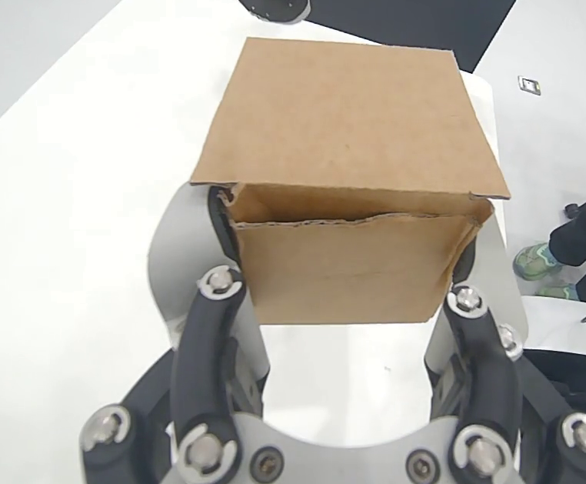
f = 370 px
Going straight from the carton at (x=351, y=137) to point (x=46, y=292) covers 0.342 metres.
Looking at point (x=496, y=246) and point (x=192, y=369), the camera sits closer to point (x=192, y=369).
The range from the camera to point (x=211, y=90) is 0.478 metres.
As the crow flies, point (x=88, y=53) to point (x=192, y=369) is 0.549 metres.
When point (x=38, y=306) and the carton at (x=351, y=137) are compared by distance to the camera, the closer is the carton at (x=351, y=137).
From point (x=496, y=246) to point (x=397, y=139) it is 0.042 metres.
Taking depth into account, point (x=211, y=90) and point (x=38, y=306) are 0.307 metres apart.
